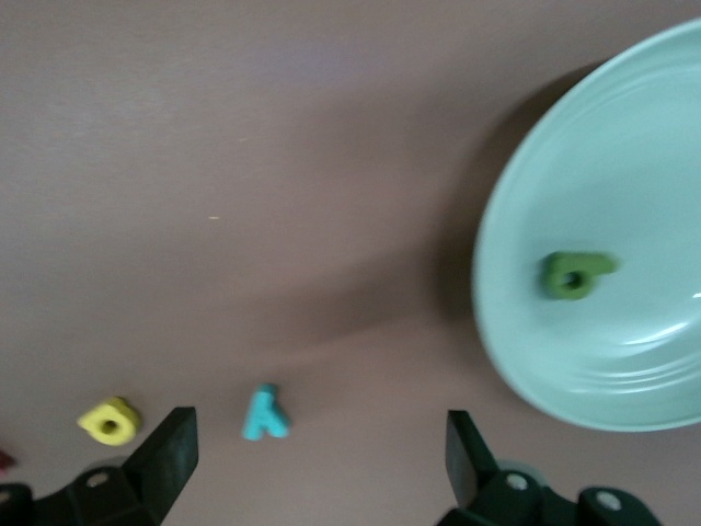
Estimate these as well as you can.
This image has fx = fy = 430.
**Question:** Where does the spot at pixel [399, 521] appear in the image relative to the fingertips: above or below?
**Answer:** In the image, the spot at pixel [399, 521] is below the fingertips.

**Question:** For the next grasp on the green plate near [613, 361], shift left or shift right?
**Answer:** I'm going with right.

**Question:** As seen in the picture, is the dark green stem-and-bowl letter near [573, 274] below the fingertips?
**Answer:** No.

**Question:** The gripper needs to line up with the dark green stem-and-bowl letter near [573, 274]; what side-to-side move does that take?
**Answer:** 123 mm right, roughly.

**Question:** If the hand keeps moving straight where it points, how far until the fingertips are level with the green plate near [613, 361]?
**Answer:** Something like 69 mm.

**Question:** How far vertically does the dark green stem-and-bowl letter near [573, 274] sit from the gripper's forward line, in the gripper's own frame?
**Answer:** Looks like 49 mm up.

